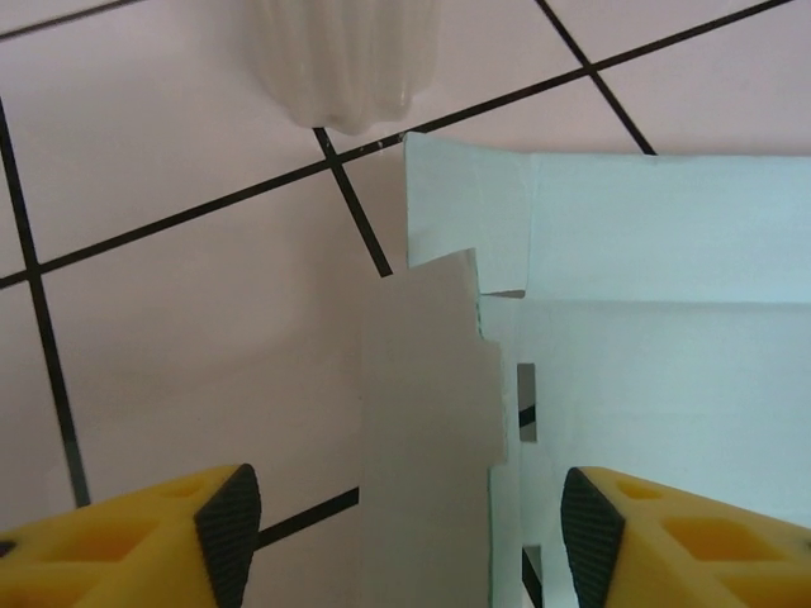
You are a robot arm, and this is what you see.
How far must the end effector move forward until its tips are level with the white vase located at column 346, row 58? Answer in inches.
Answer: Approx. 3.4 in
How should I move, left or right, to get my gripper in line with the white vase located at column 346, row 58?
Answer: Left
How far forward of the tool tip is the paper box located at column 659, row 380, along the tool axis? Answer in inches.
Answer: Approx. 2.0 in
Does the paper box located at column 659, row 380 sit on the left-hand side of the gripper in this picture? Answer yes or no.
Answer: No
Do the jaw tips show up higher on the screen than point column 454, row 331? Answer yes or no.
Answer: No
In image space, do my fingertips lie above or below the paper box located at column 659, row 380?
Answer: Below
